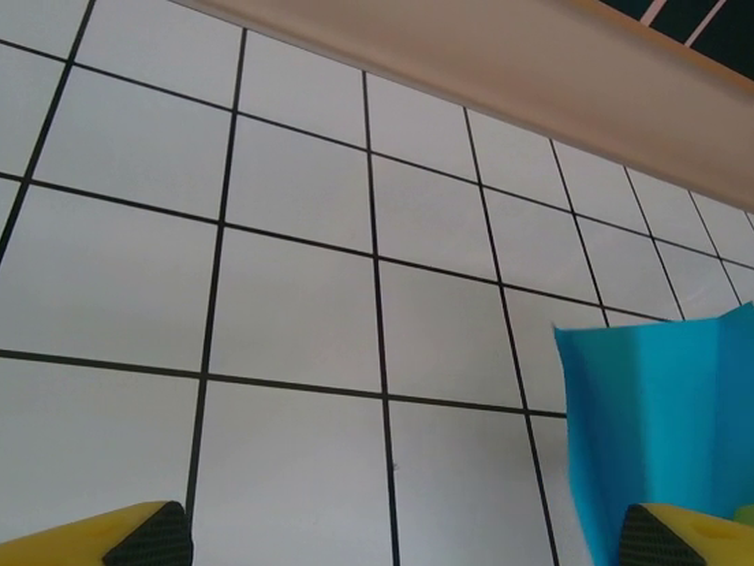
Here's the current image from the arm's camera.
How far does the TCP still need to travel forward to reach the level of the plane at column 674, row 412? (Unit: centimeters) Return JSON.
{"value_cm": 10.6}
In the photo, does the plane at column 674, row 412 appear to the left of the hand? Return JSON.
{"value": false}
